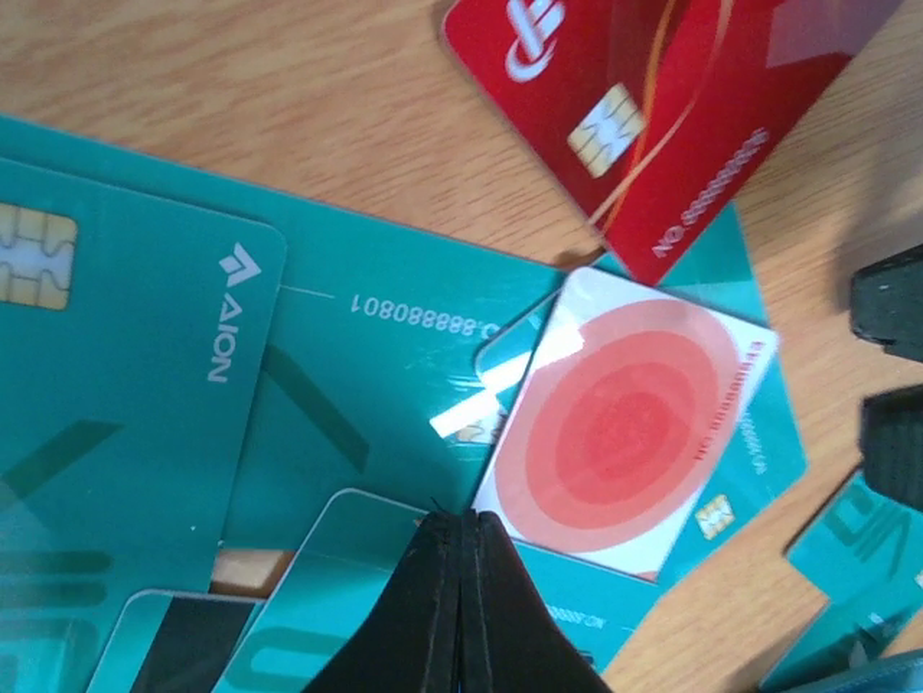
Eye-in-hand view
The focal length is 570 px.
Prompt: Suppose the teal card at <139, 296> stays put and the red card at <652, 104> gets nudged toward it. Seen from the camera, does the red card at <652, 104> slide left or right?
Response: left

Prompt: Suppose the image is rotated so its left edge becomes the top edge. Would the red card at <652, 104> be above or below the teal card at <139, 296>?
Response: below

